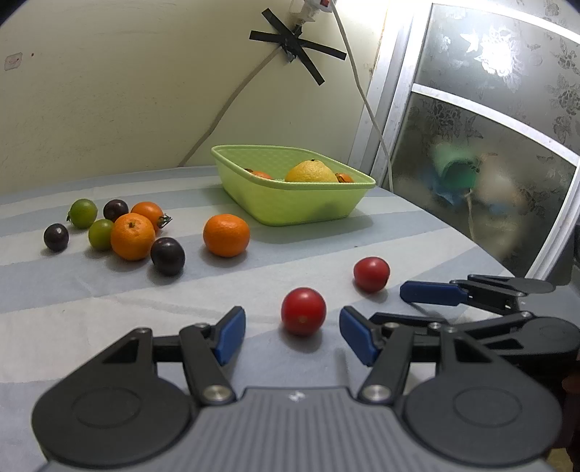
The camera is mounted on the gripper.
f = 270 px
> How wide is the small round red tomato located at (303, 305), for grasping purposes? Use a full sentence.
The breadth of the small round red tomato located at (303, 305) is about 26 millimetres.
> Would you say the light green plastic basket located at (274, 202) or the small round red tomato located at (303, 305) is farther from the camera? Use a full sentence.
Of the two, the light green plastic basket located at (274, 202) and the small round red tomato located at (303, 305), the farther is the light green plastic basket.
